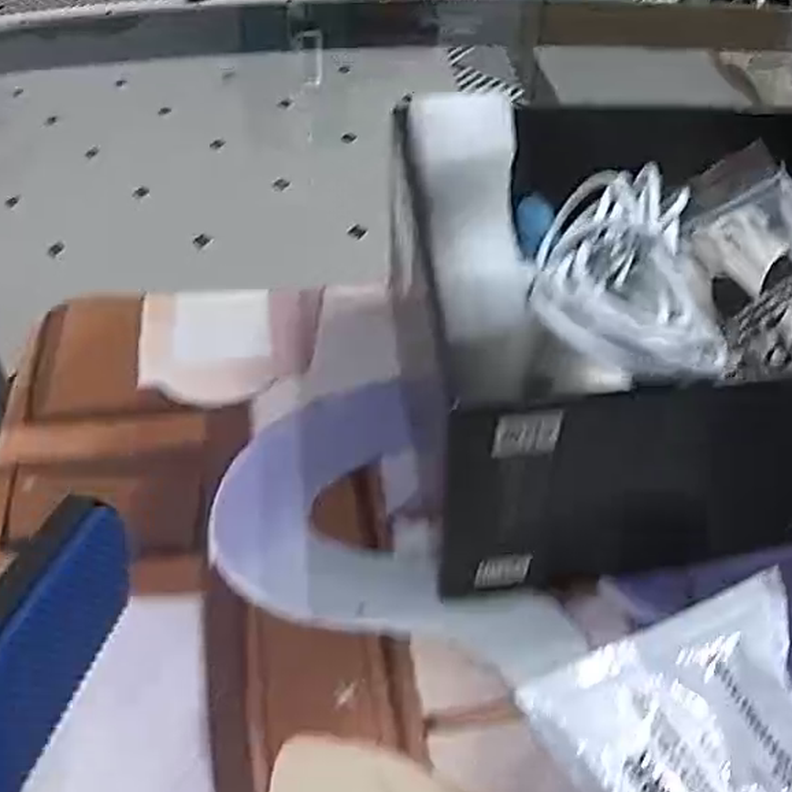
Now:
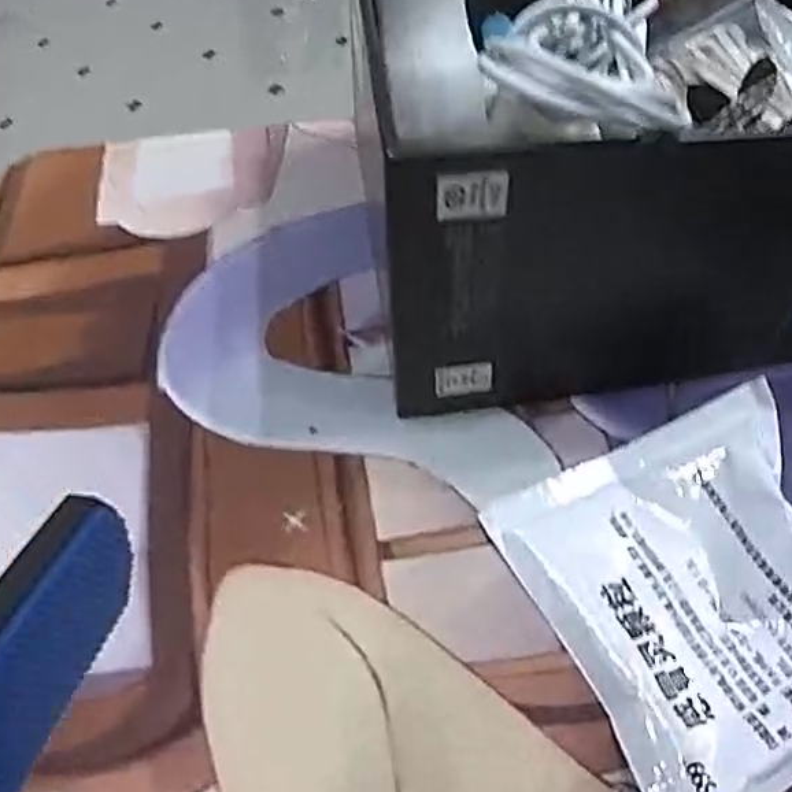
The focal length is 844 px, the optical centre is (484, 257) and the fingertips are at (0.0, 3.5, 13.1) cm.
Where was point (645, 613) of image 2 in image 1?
[662, 782]
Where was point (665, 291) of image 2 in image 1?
[689, 491]
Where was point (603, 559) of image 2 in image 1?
[626, 734]
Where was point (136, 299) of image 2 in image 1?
[182, 468]
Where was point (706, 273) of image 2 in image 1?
[727, 475]
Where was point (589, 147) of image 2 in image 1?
[635, 390]
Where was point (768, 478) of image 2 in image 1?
[775, 664]
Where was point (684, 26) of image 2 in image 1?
[708, 208]
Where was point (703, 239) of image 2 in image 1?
[727, 448]
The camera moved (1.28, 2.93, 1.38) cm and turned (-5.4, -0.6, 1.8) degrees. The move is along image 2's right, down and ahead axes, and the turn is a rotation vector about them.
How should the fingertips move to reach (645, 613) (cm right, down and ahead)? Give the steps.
Same point in image 1: (662, 782)
Lens distortion: too large to triangulate
Depth by eye ~ 15.3 cm
Right of the camera ~ 3.1 cm
Down from the camera ~ 7.0 cm
From the fingertips = (right, down, depth) - fingertips = (3.1, 7.0, 15.3) - (0.0, 3.5, 13.1) = (3.1, 3.5, 2.2) cm
Between the fingers? no
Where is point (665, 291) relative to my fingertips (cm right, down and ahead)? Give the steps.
Same point in image 1: (689, 491)
Lens distortion: too large to triangulate
Depth by eye ~ 17.8 cm
Right of the camera = (x - centre x) * depth / focal length = (665 - 484) * 17.8 / 844 = 3.8 cm
Down from the camera = (y - centre y) * depth / focal length = (291 - 257) * 17.8 / 844 = 0.7 cm
From the fingertips = (right, down, depth) - fingertips = (3.8, 0.7, 17.8) - (0.0, 3.5, 13.1) = (3.8, -2.8, 4.7) cm
Between the fingers? no
